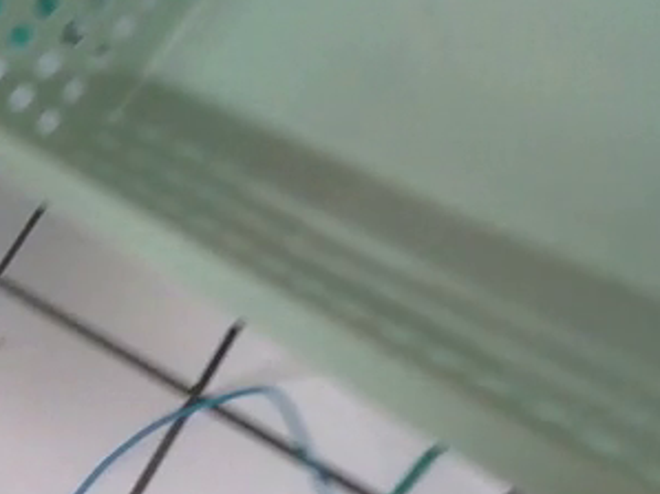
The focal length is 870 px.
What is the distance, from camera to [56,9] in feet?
0.964

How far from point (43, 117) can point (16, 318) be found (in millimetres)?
72

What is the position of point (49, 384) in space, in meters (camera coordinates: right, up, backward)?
(-0.094, -0.046, -0.290)

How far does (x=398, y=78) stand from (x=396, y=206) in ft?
0.160

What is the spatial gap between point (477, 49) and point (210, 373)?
0.138 metres

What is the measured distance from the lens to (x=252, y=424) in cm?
26.1

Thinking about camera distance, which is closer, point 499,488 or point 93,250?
point 499,488

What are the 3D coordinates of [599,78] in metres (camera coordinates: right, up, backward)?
(0.084, 0.053, -0.272)

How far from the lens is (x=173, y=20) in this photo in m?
0.335

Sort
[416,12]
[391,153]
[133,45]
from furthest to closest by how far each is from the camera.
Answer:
[133,45], [416,12], [391,153]

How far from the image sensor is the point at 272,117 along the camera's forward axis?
0.306 meters

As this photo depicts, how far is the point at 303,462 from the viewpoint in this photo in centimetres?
25.1

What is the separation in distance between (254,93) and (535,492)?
0.199 m

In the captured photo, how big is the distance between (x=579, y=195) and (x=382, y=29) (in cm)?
9.6

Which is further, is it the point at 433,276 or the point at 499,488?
the point at 433,276

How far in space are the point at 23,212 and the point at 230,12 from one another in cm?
10.9

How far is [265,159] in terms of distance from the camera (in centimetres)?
29.9

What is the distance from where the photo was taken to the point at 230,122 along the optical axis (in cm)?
31.0

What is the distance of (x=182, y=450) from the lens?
0.265 metres

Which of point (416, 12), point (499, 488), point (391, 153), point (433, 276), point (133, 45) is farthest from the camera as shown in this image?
point (133, 45)

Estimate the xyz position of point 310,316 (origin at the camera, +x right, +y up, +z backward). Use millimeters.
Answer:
(-4, -14, -177)

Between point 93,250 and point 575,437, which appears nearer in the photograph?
point 575,437

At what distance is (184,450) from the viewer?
0.264 metres
